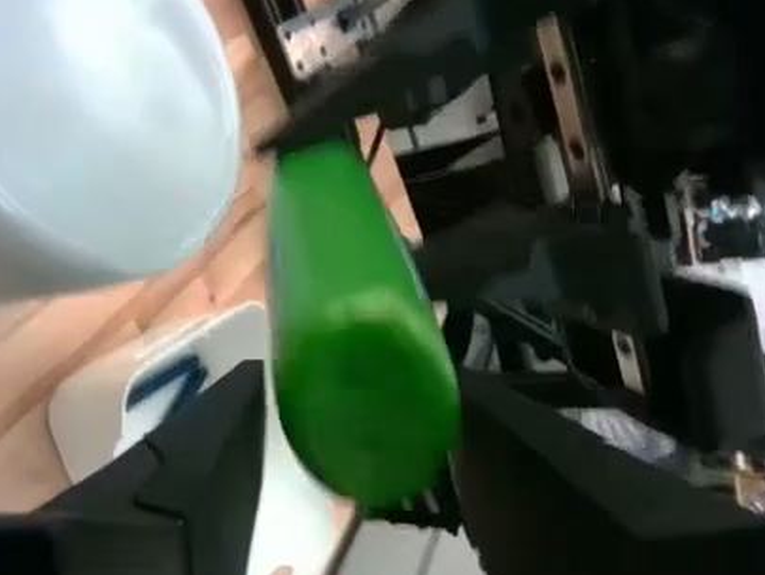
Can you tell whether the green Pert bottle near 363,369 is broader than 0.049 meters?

nope

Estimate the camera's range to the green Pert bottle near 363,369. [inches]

The camera is 3.3 inches from the green Pert bottle near 363,369.

